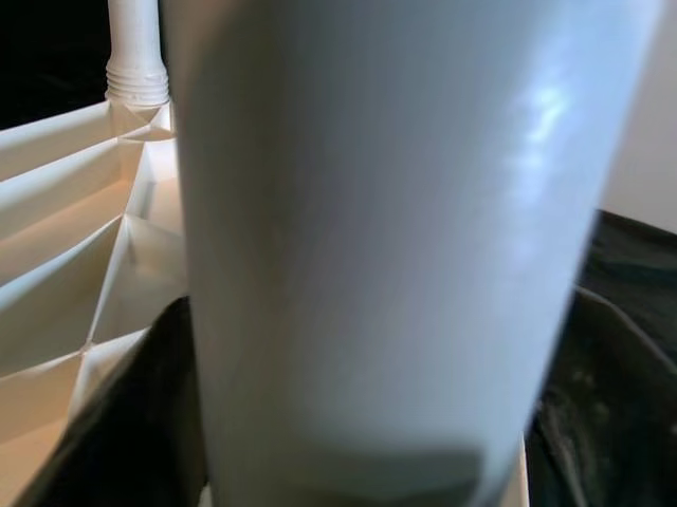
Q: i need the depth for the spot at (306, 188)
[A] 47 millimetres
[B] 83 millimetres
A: [A]
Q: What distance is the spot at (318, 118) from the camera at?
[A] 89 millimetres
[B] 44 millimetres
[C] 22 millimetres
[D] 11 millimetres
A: [B]
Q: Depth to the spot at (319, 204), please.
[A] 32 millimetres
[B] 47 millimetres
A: [B]
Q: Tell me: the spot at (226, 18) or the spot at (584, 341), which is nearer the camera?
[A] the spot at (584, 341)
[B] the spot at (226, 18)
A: [B]
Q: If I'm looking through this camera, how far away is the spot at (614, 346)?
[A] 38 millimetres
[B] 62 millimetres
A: [B]
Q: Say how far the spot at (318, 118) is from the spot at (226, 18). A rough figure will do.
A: 14 millimetres
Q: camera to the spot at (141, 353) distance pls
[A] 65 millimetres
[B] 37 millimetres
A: [A]
